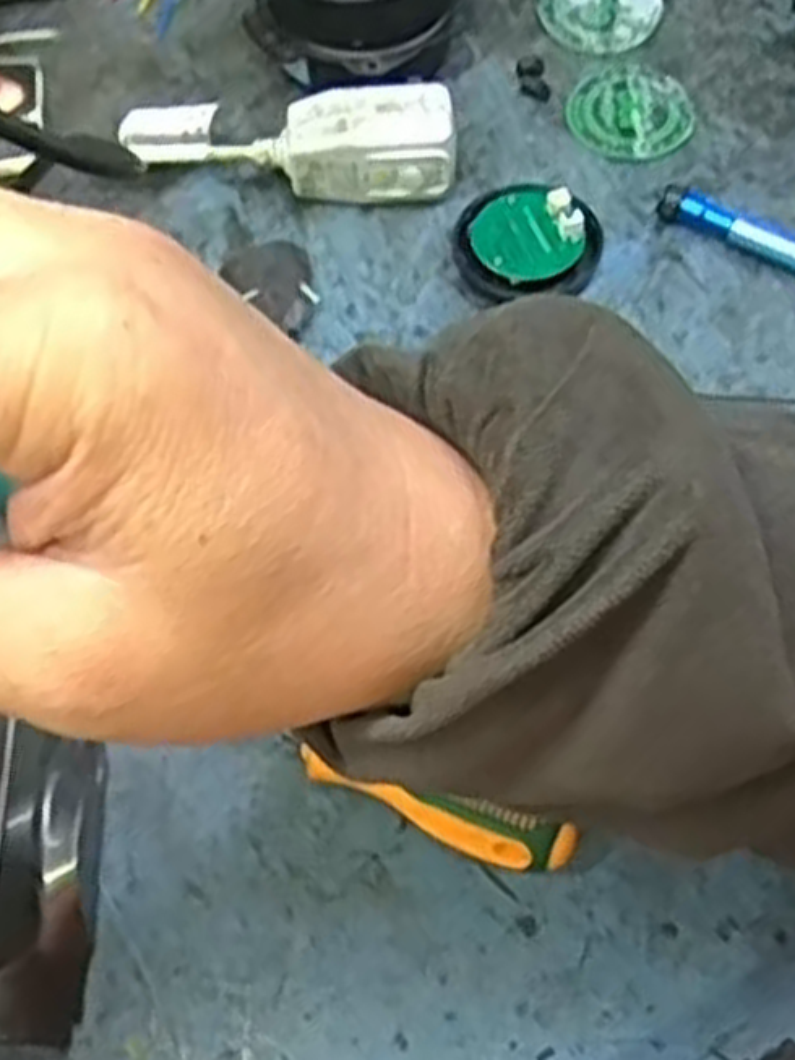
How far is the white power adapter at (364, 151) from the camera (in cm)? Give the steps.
Endpoints: (270, 151), (457, 142)
True span ≈ 7.6 cm
Span in the image = √((457 - 270)² + (151 - 142)²) = 187 px
Focal length ≈ 1280 px
Depth = focal length × true span / span in the image = 1280 × 7.6 / 187 = 52.0 cm
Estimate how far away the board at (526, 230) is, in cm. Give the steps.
Endpoints: (466, 236), (586, 236)
True span ≈ 4.7 cm
Span in the image = 586 - 466 = 120 px
Depth = focal length × true span / span in the image = 1280 × 4.7 / 120 = 50.1 cm
